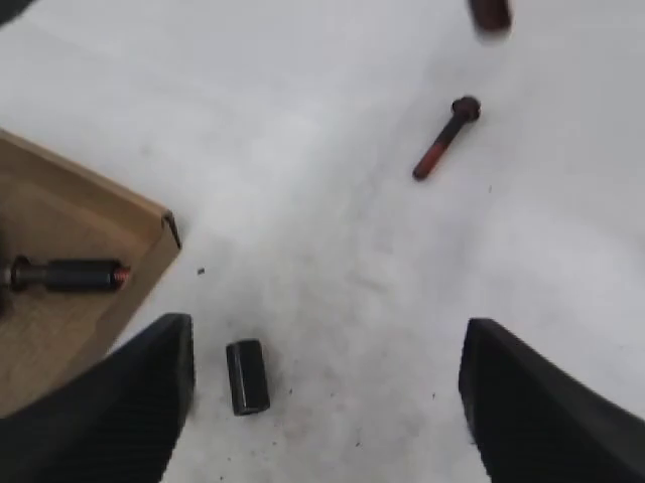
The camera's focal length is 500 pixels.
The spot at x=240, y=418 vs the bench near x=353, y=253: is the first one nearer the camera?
yes
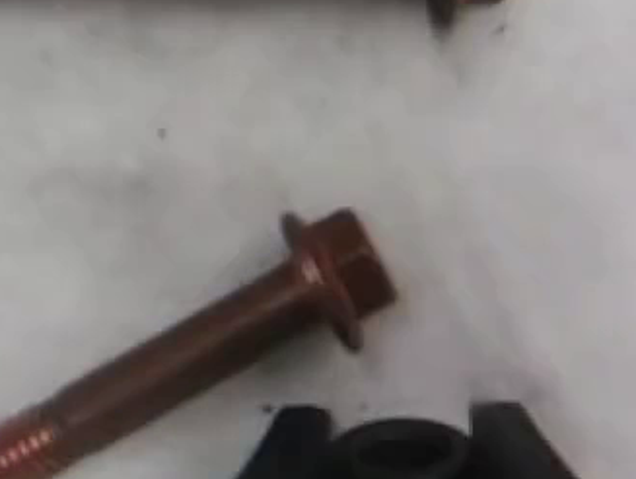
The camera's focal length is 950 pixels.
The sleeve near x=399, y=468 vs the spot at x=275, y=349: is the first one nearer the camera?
yes
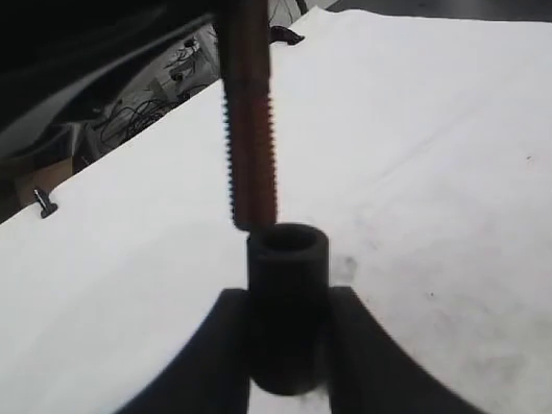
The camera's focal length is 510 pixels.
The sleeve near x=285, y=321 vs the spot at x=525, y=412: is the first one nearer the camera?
yes
